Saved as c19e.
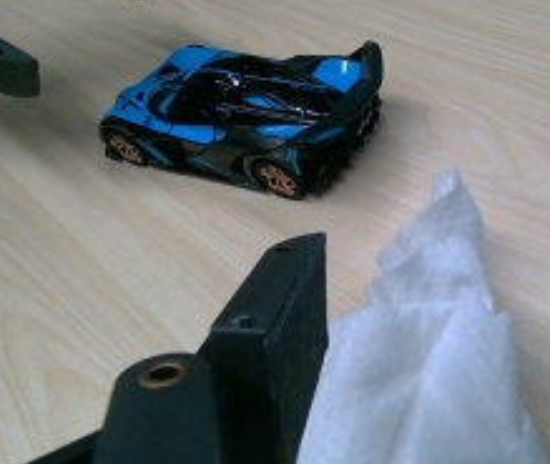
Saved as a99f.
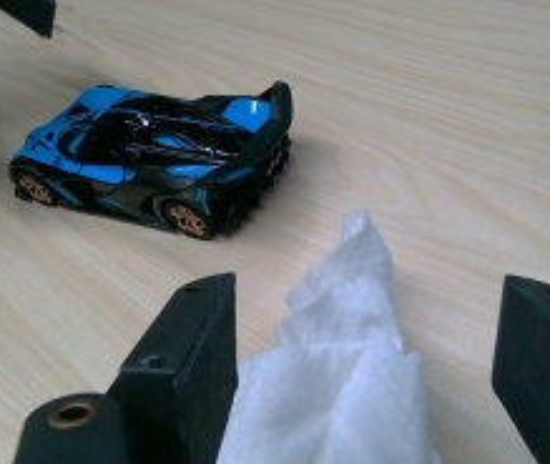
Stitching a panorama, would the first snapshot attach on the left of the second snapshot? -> yes
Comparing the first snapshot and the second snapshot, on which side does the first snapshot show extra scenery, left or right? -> left
